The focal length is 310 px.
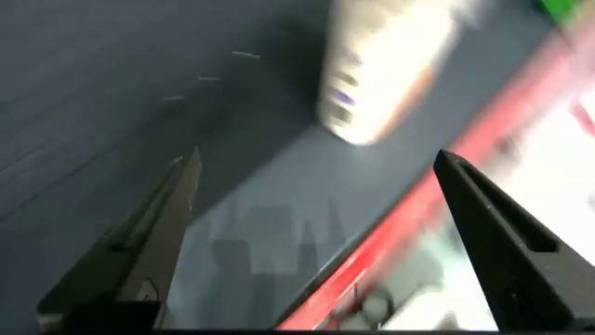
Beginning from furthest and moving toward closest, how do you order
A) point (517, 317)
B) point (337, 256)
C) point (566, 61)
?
point (566, 61) → point (337, 256) → point (517, 317)

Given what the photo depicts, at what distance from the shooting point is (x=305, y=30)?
46.2cm

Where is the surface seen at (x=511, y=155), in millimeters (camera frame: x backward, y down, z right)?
(-419, -19, 304)

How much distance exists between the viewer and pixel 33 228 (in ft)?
1.183

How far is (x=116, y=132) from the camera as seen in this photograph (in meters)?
0.394

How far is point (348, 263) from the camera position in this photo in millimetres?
332

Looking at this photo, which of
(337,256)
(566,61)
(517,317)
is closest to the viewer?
(517,317)

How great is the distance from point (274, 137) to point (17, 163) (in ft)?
0.994

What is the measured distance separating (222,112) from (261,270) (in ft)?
0.698

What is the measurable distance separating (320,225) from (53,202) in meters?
0.324

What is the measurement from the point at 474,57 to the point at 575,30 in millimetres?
172

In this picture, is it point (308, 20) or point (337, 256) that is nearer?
point (337, 256)

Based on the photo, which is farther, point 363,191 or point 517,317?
point 363,191

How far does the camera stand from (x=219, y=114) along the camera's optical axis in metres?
0.412

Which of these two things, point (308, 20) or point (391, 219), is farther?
point (308, 20)

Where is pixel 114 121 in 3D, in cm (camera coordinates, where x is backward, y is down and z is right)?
(-38.7, -6.1, -22.4)

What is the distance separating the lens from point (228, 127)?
1.330 feet

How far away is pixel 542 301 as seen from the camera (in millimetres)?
70

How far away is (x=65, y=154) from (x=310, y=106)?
0.313 metres

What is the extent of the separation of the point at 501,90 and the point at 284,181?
1.081ft

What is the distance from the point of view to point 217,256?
13.38 inches

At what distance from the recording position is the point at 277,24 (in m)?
0.452

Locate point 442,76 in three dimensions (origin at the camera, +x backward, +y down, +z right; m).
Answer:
(-0.437, -0.133, 0.216)
